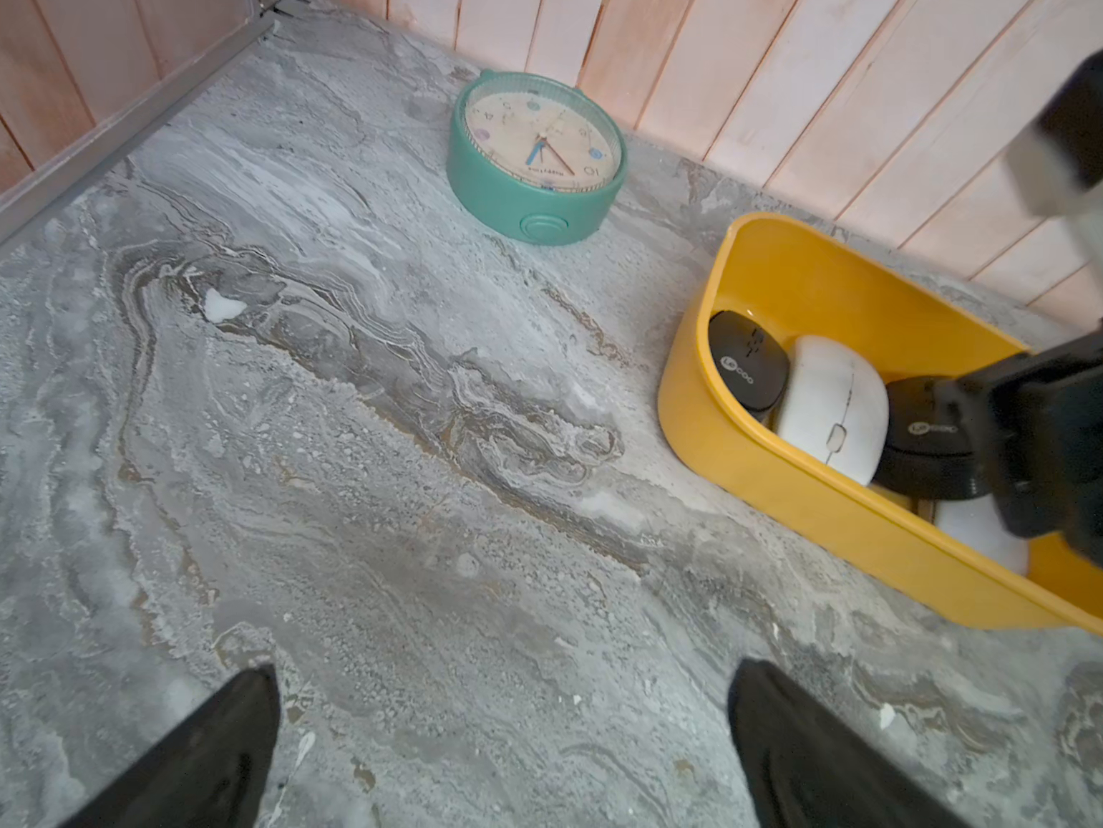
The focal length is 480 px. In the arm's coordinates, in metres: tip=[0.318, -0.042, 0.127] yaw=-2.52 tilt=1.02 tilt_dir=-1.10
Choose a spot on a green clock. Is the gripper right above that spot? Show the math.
Green clock: pixel (538, 149)
Where the gripper would land: (438, 697)
Error right in the picture ≈ 0.043 m
Error up in the picture ≈ 0.299 m
Picture right, in the arm's axes = (cos(yaw), sin(yaw)) = (cos(-2.52), sin(-2.52)) = (-0.813, -0.582)
Picture up, in the arm's axes = (-sin(yaw), cos(yaw)) = (0.582, -0.813)
Move = error right × picture right + error up × picture up = 0.043 × (-0.813, -0.582) + 0.299 × (0.582, -0.813) = (0.139, -0.268) m
Target = tip + move = (0.318, -0.042) + (0.139, -0.268) = (0.457, -0.310) m
Distance to move = √(0.139² + (-0.268)²) = 0.302 m
Lined up (within 0.02 m)? 0.302 ≥ 0.02, so no
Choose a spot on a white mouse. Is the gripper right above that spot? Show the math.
White mouse: pixel (834, 408)
Where the gripper would land: (438, 697)
Error right in the picture ≈ 0.209 m
Error up in the picture ≈ 0.131 m
Picture right, in the arm's axes = (cos(yaw), sin(yaw)) = (cos(-2.52), sin(-2.52)) = (-0.813, -0.582)
Picture up, in the arm's axes = (-sin(yaw), cos(yaw)) = (0.582, -0.813)
Move = error right × picture right + error up × picture up = 0.209 × (-0.813, -0.582) + 0.131 × (0.582, -0.813) = (-0.094, -0.228) m
Target = tip + move = (0.318, -0.042) + (-0.094, -0.228) = (0.224, -0.270) m
Distance to move = √((-0.094)² + (-0.228)²) = 0.247 m
Lined up (within 0.02 m)? 0.247 ≥ 0.02, so no
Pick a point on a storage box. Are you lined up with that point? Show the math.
Storage box: pixel (786, 277)
Where the gripper would land: (438, 697)
Error right in the picture ≈ 0.206 m
Error up in the picture ≈ 0.220 m
Picture right, in the arm's axes = (cos(yaw), sin(yaw)) = (cos(-2.52), sin(-2.52)) = (-0.813, -0.582)
Picture up, in the arm's axes = (-sin(yaw), cos(yaw)) = (0.582, -0.813)
Move = error right × picture right + error up × picture up = 0.206 × (-0.813, -0.582) + 0.220 × (0.582, -0.813) = (-0.039, -0.299) m
Target = tip + move = (0.318, -0.042) + (-0.039, -0.299) = (0.279, -0.341) m
Distance to move = √((-0.039)² + (-0.299)²) = 0.302 m
Lined up (within 0.02 m)? 0.302 ≥ 0.02, so no
